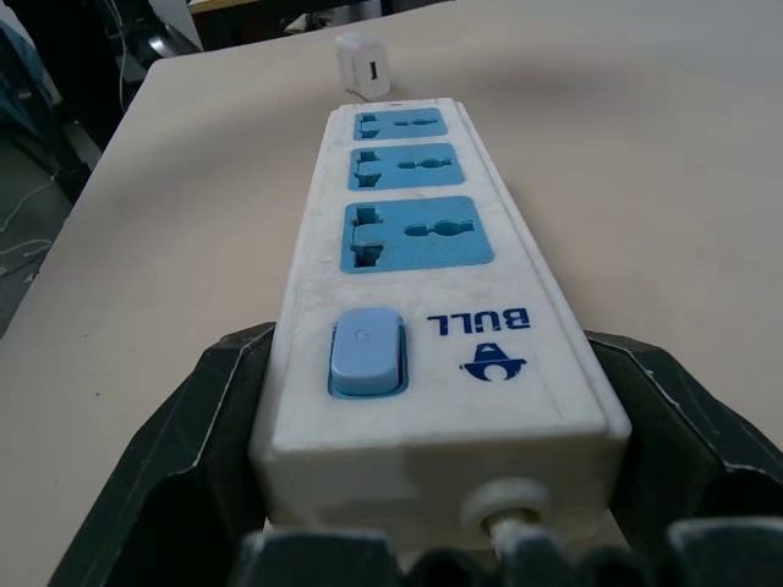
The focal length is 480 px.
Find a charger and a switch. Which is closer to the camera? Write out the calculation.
Charger: pixel (363, 64), depth ≈ 30.6 cm
Switch: pixel (366, 354), depth ≈ 7.4 cm
Compare the depths: 7.4 < 30.6
Closer to the camera: switch
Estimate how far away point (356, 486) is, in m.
0.068
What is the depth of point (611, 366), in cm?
7.5
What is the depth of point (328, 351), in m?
0.080
